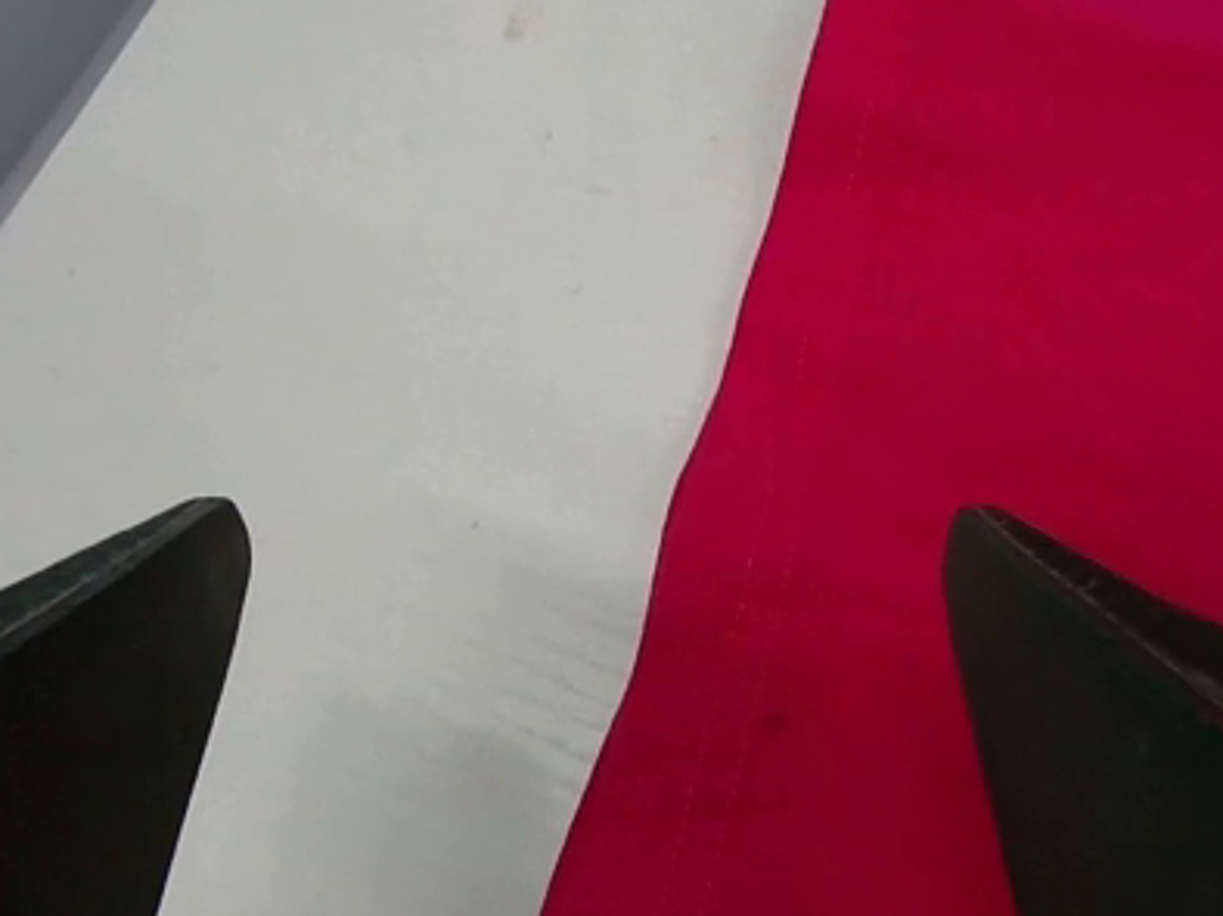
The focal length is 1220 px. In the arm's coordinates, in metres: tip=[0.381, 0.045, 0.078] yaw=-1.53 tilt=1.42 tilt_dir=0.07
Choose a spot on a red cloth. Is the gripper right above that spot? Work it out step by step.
Red cloth: pixel (1202, 240)
Where the gripper would land: (666, 684)
Gap right in the image ≈ 0.099 m
Gap up in the image ≈ 0.072 m
Image right, in the arm's axes = (cos(yaw), sin(yaw)) = (cos(-1.53), sin(-1.53)) = (0.041, -0.999)
Image up, in the arm's axes = (-sin(yaw), cos(yaw)) = (0.999, 0.041)
Move = gap right × image right + gap up × image up = 0.099 × (0.041, -0.999) + 0.072 × (0.999, 0.041) = (0.076, -0.096) m
Goal = tip + move = (0.381, 0.045) + (0.076, -0.096) = (0.457, -0.051) m
Length of the move = √(0.076² + (-0.096)²) = 0.122 m
Lined up (within 0.02 m)? 0.122 ≥ 0.02, so no
